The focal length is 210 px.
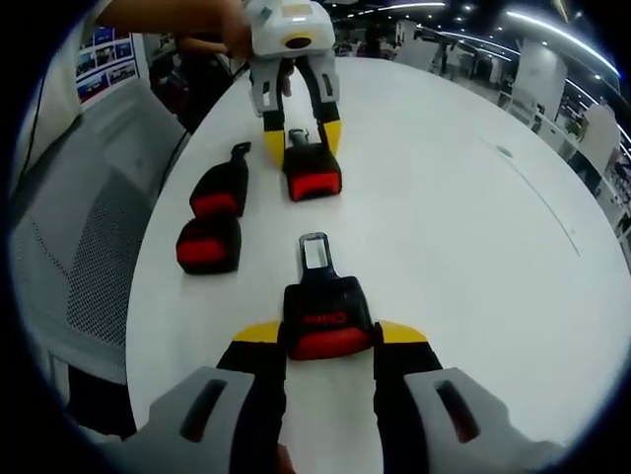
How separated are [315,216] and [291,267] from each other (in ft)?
0.182

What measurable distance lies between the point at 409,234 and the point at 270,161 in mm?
190

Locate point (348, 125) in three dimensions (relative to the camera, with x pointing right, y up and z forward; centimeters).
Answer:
(4.2, 17.4, 29.2)

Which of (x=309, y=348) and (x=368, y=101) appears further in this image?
(x=368, y=101)

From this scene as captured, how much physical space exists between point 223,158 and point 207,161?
0.094 ft

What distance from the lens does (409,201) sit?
0.668 feet

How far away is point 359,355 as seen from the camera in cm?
11.9

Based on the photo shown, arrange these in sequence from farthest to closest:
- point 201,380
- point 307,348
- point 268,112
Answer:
point 268,112
point 307,348
point 201,380

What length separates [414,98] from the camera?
0.392m

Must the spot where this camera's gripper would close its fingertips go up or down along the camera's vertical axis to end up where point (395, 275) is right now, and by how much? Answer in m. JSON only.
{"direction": "up", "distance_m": 0.032}

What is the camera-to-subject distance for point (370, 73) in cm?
54.9

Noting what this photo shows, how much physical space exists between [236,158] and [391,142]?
0.709 ft

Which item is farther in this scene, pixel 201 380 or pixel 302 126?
pixel 302 126

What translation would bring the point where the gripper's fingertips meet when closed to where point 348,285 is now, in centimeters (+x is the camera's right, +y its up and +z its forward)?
(1.3, 3.1, 0.4)

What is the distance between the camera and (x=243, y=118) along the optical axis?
1.173 feet

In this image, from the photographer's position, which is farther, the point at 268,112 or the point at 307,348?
the point at 268,112

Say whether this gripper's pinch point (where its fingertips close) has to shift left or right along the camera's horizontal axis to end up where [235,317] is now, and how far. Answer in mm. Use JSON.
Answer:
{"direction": "left", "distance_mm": 67}

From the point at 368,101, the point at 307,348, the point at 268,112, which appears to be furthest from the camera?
the point at 368,101

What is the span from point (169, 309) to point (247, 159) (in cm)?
21.0

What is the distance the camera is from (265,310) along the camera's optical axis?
140 mm

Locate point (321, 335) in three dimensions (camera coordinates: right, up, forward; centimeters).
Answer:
(0.0, -5.5, 10.8)

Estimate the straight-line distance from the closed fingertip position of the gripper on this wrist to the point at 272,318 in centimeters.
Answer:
4.0

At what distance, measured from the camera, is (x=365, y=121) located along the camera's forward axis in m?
0.301

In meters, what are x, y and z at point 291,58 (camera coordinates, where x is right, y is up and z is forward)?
(-0.034, 0.199, 0.168)

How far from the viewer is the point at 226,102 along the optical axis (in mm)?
463

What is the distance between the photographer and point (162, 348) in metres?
0.113

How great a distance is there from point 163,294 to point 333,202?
0.186 m
